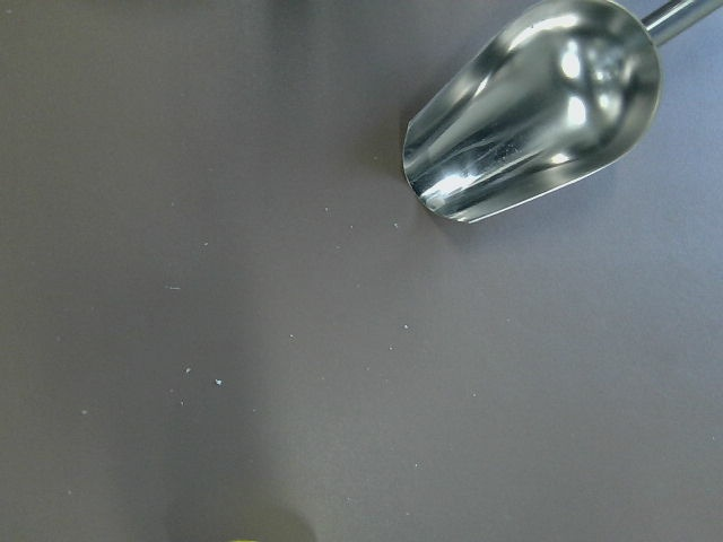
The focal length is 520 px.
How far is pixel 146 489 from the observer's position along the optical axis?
30.9 cm

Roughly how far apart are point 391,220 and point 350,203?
0.03m

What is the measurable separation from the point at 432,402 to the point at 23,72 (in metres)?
0.31

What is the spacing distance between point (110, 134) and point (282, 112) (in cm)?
10.1

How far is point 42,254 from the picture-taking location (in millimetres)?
302

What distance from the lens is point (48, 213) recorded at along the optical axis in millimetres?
302

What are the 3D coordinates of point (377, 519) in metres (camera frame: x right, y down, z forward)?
(0.009, 0.154, 0.321)

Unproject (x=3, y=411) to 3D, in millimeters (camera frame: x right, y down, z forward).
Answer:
(-208, 83, 301)

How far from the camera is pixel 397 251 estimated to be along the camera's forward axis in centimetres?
32.0

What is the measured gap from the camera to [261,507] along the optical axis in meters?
0.32

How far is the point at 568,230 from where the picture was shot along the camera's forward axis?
32.8 centimetres

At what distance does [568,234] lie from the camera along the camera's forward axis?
32.8 cm

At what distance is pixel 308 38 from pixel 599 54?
16.8 centimetres

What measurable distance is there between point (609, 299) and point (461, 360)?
10.3 centimetres

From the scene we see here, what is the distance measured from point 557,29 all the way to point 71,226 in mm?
299

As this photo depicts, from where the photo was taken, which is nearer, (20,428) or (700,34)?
(20,428)

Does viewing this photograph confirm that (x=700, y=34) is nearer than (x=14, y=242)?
No

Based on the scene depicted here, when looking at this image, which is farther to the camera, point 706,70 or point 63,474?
point 706,70

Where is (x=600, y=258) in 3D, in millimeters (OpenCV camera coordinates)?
(150, -7, 330)

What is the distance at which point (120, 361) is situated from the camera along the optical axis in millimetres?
307

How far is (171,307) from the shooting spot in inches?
12.16
